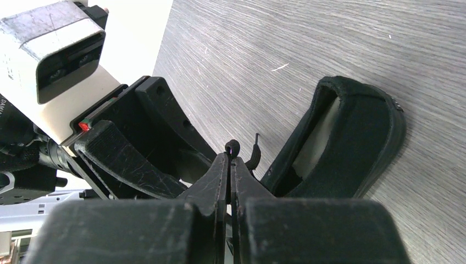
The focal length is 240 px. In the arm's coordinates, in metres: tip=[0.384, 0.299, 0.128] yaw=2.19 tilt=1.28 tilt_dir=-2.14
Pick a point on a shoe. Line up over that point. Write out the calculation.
Shoe: at (343, 144)
Spot straight below the gripper: (287, 164)
Error right in the image ≈ 0.046 m
Error up in the image ≈ 0.011 m
Image right, in the arm's axes = (cos(yaw), sin(yaw)) = (cos(2.19), sin(2.19)) = (-0.580, 0.814)
Image up, in the arm's axes = (-sin(yaw), cos(yaw)) = (-0.814, -0.580)
Move = error right · image right + error up · image up = 0.046 · (-0.580, 0.814) + 0.011 · (-0.814, -0.580) = (-0.036, 0.031) m
Goal = tip + move = (0.384, 0.299) + (-0.036, 0.031) = (0.348, 0.330) m
Distance to move = √((-0.036)² + 0.031²) = 0.048 m
Lined up already (within 0.02 m)? 0.048 ≥ 0.02, so no
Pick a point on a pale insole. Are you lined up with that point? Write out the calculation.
Pale insole: at (306, 160)
Spot straight below the gripper: (287, 164)
Error right in the image ≈ 0.014 m
Error up in the image ≈ 0.002 m
Image right, in the arm's axes = (cos(yaw), sin(yaw)) = (cos(2.19), sin(2.19)) = (-0.580, 0.814)
Image up, in the arm's axes = (-sin(yaw), cos(yaw)) = (-0.814, -0.580)
Move = error right · image right + error up · image up = 0.014 · (-0.580, 0.814) + 0.002 · (-0.814, -0.580) = (-0.010, 0.010) m
Goal = tip + move = (0.384, 0.299) + (-0.010, 0.010) = (0.374, 0.309) m
Distance to move = √((-0.010)² + 0.010²) = 0.014 m
Lined up (within 0.02 m)? 0.014 < 0.02, so yes
